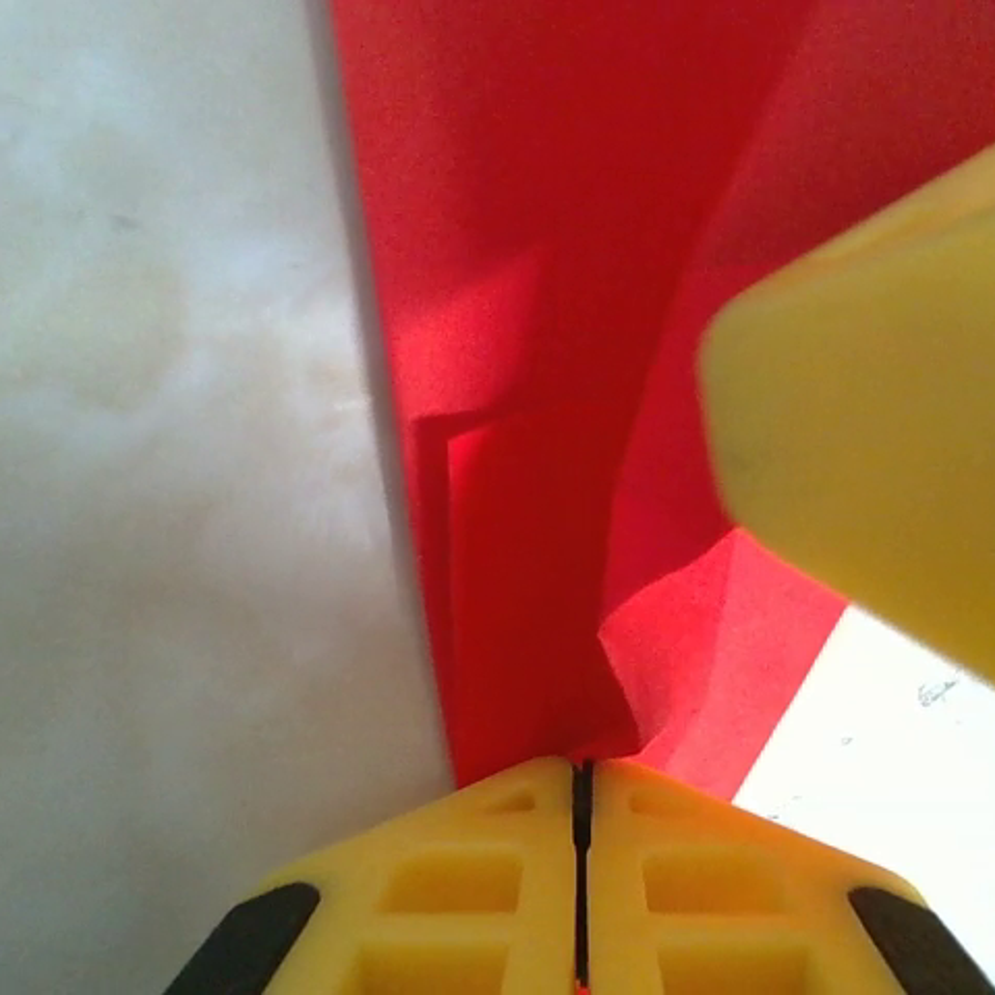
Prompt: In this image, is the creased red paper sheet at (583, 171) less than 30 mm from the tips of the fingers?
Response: Nope.

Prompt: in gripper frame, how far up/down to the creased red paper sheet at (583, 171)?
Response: 67 mm up.

